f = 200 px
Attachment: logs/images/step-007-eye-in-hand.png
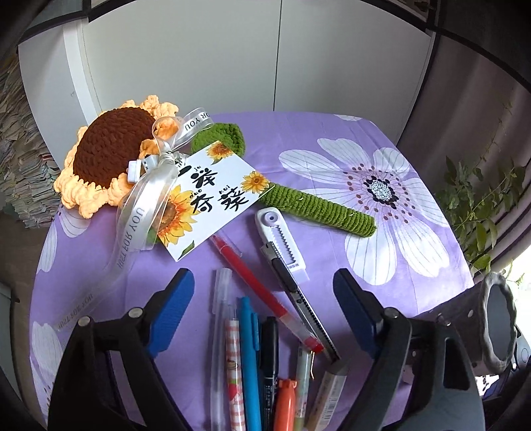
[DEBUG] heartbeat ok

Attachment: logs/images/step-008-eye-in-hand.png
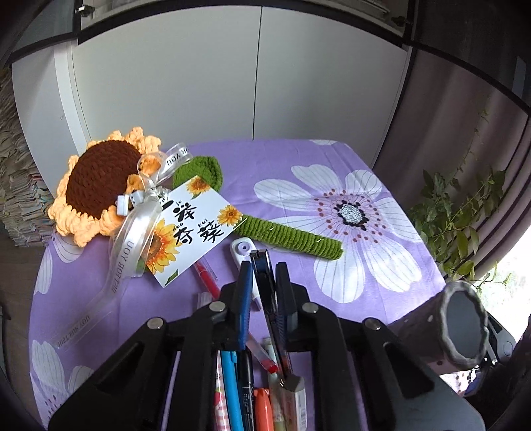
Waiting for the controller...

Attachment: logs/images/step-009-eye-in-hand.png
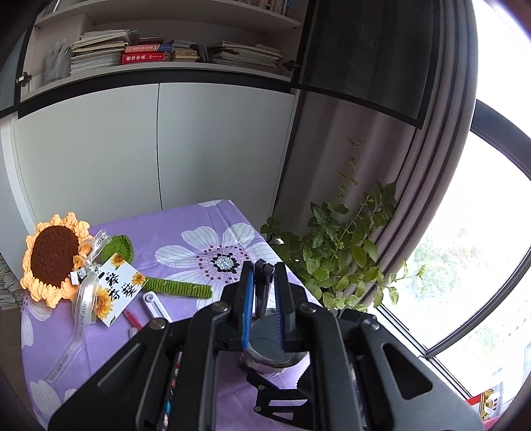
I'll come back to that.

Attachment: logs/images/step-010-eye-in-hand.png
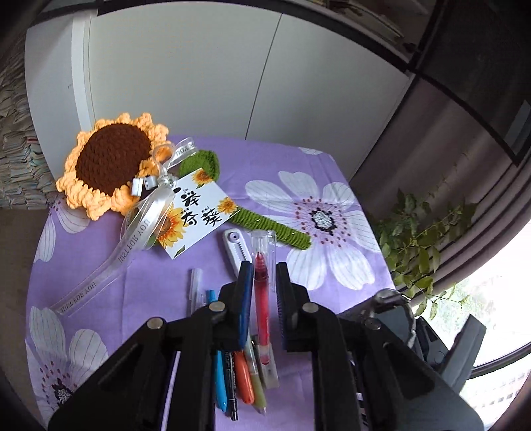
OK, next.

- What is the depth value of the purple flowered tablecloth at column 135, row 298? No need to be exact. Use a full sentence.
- The purple flowered tablecloth at column 135, row 298 appears at a camera distance of 19 centimetres.
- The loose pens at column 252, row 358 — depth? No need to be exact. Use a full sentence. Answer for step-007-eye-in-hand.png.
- Seen from the camera, the loose pens at column 252, row 358 lie at a depth of 12 centimetres.
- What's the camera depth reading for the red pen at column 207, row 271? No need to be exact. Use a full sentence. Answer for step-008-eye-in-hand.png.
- From the lens, the red pen at column 207, row 271 is about 19 centimetres away.
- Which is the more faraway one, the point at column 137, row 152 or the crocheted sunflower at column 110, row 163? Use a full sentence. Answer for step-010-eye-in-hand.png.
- As for the point at column 137, row 152 and the crocheted sunflower at column 110, row 163, the farther away is the point at column 137, row 152.
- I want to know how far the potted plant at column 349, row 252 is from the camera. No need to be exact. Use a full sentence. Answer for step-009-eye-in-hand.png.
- The potted plant at column 349, row 252 is at a depth of 68 centimetres.
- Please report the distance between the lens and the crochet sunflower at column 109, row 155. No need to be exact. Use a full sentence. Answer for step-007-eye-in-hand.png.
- The z-distance from the camera to the crochet sunflower at column 109, row 155 is 17 centimetres.
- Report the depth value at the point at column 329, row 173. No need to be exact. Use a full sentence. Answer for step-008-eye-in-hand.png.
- Judging by eye, the point at column 329, row 173 is 33 centimetres from the camera.
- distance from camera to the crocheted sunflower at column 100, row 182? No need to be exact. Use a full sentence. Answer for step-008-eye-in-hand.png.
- Seen from the camera, the crocheted sunflower at column 100, row 182 lies at a depth of 18 centimetres.
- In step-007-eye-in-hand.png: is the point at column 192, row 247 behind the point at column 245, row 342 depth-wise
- Yes.
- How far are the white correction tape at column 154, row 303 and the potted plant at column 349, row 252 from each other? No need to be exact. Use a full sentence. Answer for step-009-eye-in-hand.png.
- From the white correction tape at column 154, row 303 to the potted plant at column 349, row 252 it is 62 centimetres.
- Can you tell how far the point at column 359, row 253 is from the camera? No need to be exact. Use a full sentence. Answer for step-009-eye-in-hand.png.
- The distance between the lens and the point at column 359, row 253 is 62 centimetres.
